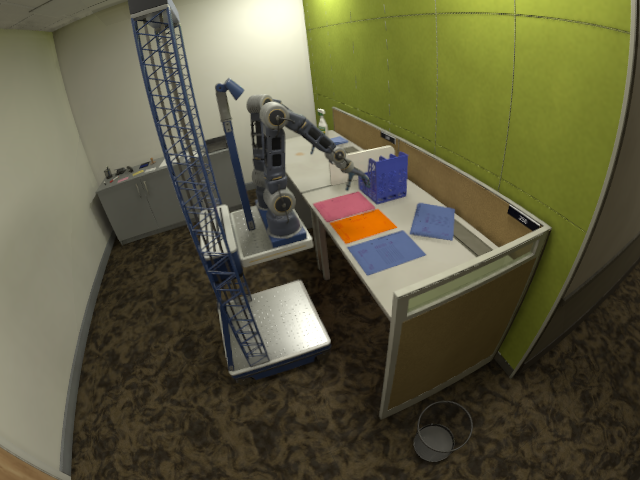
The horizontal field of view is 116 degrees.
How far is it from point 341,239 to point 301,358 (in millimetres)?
736

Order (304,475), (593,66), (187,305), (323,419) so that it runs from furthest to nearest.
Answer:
(187,305) → (323,419) → (304,475) → (593,66)

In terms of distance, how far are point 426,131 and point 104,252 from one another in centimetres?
333.5

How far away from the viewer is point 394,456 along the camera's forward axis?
4.312ft

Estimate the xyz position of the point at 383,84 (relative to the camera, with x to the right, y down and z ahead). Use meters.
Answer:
(0.454, -1.111, 2.044)

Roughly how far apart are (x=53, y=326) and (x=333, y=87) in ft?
10.568

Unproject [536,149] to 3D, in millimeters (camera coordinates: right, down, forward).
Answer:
(903, -377, 1069)

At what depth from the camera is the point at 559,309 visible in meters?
1.209

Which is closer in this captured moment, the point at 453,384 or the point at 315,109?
the point at 453,384

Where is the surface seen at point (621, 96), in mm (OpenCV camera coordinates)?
(983, -468, 617)

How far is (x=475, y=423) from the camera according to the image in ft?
4.509

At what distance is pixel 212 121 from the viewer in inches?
129.21

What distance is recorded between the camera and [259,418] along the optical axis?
1564 mm

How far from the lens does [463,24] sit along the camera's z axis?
3.808 ft

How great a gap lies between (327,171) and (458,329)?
4.872ft

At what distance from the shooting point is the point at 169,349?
1992mm

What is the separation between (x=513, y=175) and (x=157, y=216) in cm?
328.9

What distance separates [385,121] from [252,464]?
2.376 metres

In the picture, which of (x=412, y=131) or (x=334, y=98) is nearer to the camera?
(x=412, y=131)

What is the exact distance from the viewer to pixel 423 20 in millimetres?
1399

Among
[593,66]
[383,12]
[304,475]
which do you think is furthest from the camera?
[383,12]

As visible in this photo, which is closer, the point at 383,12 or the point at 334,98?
the point at 383,12

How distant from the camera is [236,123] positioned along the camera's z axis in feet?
11.143
